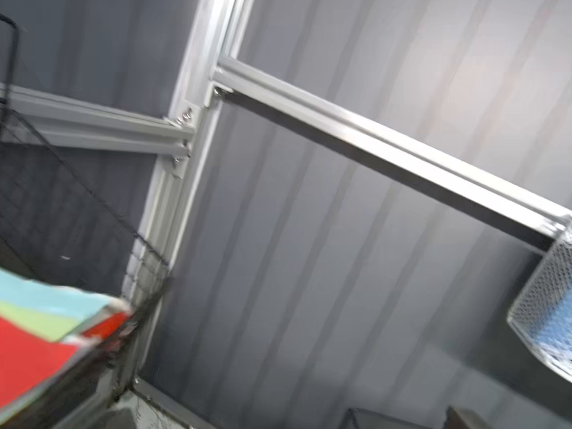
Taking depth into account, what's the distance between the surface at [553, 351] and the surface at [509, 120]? 21.5 centimetres
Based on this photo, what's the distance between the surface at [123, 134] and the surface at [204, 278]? About 23.1 centimetres.
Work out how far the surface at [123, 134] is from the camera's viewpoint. I'd estimate 32.6 centimetres.
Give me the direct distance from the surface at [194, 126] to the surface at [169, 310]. ~27.0 centimetres
